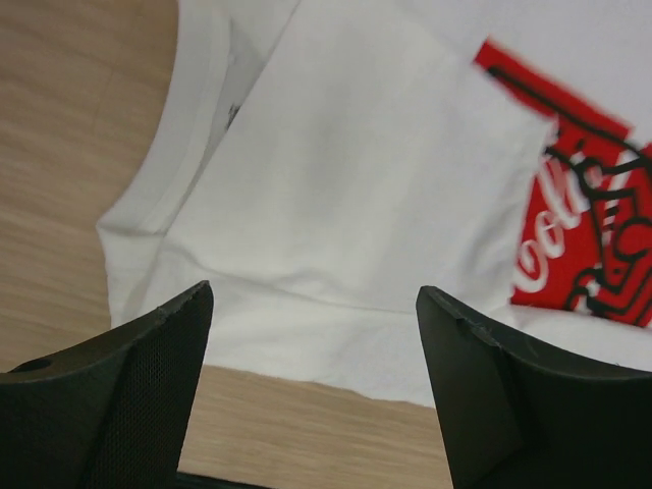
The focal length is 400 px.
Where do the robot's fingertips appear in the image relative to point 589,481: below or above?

Above

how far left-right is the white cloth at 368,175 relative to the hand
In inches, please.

Right: 1.3in

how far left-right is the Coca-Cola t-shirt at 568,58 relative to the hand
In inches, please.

Right: 6.7in

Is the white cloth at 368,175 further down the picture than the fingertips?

No

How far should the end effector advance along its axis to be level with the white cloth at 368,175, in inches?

Around 5.0in

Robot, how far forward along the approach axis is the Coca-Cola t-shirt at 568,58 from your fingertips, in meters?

Around 0.187m

